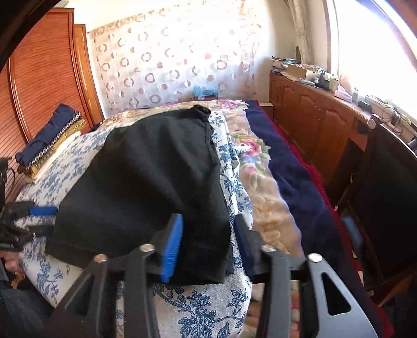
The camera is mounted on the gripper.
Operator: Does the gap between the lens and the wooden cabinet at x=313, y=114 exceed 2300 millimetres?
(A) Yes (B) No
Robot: (B)
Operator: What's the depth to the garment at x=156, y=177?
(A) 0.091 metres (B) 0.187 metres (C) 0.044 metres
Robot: (B)
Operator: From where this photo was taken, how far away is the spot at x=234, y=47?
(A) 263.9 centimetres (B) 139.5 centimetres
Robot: (B)
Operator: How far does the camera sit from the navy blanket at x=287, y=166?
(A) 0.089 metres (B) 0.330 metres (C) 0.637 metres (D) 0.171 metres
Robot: (C)
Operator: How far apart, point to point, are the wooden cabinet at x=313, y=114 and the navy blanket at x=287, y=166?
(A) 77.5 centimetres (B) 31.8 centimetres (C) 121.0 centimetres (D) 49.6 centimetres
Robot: (A)
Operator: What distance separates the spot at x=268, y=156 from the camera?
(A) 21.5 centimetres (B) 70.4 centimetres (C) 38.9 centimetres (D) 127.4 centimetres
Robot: (B)
